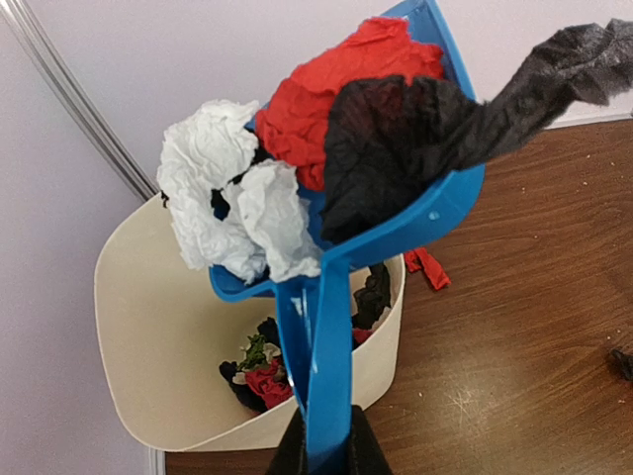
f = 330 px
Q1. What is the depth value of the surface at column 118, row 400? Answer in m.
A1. 0.165 m

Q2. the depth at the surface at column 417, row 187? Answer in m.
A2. 0.073 m

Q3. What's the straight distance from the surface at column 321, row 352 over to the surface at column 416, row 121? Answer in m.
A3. 0.057 m

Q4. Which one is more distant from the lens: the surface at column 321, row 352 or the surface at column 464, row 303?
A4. the surface at column 464, row 303

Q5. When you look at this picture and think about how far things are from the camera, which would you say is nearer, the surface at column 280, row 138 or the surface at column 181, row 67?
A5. the surface at column 280, row 138

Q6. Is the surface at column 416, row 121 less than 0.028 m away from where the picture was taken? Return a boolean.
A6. false

